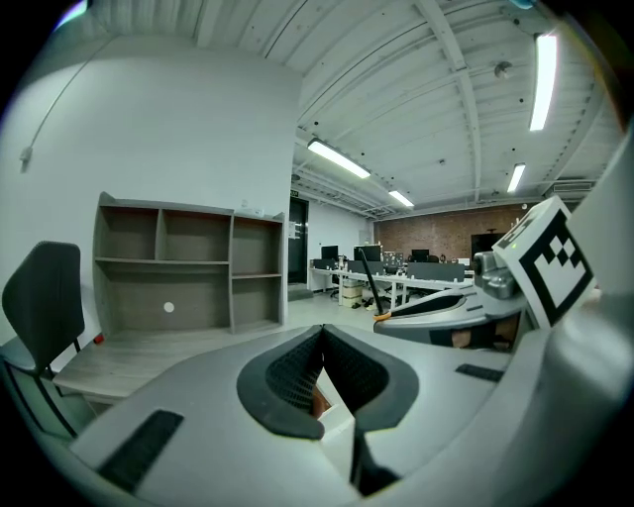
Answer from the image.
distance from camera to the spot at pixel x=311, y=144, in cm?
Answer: Roughly 158.5 cm.
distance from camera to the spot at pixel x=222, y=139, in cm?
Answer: Roughly 63.4 cm.
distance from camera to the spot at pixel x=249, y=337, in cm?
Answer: Roughly 59.0 cm.
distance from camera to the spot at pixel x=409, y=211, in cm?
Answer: Roughly 449.1 cm.
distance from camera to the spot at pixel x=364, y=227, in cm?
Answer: Roughly 536.1 cm.
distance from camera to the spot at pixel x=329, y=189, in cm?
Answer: Roughly 374.3 cm.
